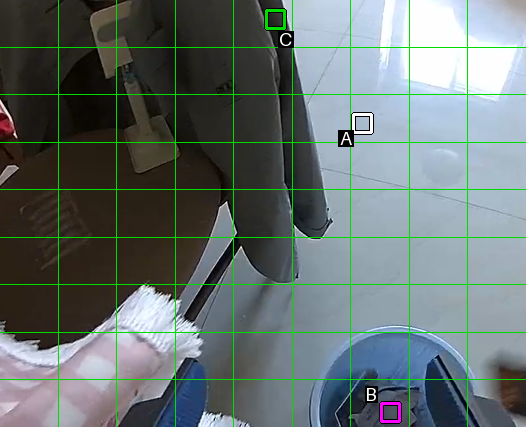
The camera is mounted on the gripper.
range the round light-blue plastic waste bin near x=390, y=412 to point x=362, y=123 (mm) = 852
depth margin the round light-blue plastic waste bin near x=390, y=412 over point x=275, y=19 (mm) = 242
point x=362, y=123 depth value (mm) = 1185
